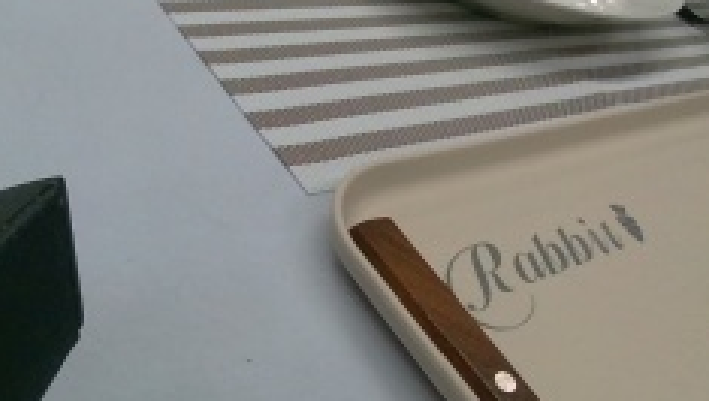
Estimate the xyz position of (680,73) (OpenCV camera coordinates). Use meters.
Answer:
(0.196, -0.076, 0.399)

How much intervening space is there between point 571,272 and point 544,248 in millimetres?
12

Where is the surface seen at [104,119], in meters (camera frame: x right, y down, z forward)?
(-0.088, -0.029, 0.226)

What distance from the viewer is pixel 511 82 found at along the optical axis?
328 mm

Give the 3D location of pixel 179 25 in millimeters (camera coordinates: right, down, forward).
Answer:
(-78, -78, 287)

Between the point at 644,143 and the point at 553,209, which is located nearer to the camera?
the point at 553,209

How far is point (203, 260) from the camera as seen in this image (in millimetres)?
189

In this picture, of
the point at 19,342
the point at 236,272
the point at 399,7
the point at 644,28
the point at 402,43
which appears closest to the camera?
the point at 19,342

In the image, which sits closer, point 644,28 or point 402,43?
point 402,43

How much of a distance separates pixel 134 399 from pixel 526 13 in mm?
288

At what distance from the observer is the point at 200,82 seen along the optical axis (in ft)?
0.84

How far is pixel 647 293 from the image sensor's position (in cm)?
22.6

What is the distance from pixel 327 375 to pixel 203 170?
0.09 meters

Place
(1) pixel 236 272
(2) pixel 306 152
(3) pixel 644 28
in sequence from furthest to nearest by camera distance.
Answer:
(3) pixel 644 28, (2) pixel 306 152, (1) pixel 236 272

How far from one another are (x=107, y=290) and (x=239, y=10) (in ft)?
0.60

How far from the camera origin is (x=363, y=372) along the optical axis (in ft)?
0.57

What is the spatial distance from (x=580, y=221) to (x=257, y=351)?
0.14m

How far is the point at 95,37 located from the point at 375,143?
0.12m

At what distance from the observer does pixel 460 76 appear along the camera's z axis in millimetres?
319

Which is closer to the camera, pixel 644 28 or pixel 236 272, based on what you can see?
pixel 236 272

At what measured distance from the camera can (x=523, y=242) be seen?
0.751 feet

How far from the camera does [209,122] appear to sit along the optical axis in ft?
0.79

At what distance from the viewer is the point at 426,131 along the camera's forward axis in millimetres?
273
